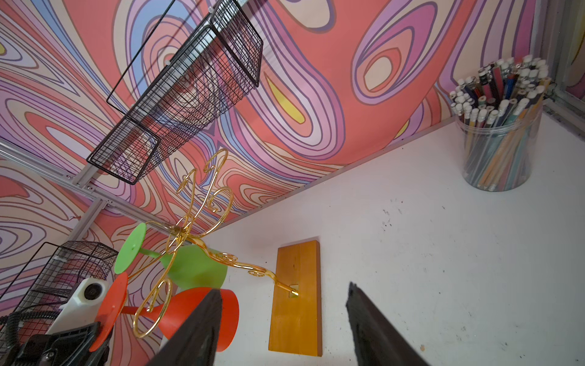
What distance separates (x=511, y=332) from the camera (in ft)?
0.88

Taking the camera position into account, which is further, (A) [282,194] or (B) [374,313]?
(A) [282,194]

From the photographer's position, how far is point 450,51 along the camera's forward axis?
1.319ft

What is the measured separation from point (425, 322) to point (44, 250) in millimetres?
973

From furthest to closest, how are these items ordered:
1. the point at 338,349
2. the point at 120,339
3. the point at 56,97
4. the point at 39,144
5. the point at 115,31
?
the point at 120,339 → the point at 39,144 → the point at 56,97 → the point at 115,31 → the point at 338,349

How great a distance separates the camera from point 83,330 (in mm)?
239

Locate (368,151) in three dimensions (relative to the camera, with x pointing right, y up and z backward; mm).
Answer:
(251, 83, -580)

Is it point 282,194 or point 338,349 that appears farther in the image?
point 282,194

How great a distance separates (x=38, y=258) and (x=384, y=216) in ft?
3.12

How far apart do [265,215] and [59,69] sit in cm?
63.0

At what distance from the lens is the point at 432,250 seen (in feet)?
1.20

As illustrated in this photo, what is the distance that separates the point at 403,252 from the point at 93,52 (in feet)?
2.48

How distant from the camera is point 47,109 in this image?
544 millimetres

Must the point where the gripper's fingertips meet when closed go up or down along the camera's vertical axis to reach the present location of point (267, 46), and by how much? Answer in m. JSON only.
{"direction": "up", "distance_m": 0.312}

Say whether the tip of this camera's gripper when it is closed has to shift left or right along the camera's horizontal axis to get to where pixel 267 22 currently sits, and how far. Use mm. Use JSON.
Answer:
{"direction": "left", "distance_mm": 24}

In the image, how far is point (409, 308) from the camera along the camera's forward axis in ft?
1.13

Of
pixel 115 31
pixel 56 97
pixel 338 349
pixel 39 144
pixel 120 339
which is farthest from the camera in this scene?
pixel 120 339

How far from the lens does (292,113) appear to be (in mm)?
522

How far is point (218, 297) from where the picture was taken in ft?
0.29

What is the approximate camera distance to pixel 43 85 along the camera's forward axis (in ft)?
1.64

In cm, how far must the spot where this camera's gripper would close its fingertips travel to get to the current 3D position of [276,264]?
47.4

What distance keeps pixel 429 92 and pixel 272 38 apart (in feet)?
1.19

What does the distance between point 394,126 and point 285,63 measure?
0.31 metres

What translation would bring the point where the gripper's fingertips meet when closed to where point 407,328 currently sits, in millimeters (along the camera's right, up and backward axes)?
(209, -172, -239)

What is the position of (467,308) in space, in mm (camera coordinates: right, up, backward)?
(279, -175, -304)

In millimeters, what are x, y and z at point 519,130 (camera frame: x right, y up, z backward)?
(314, 64, -268)
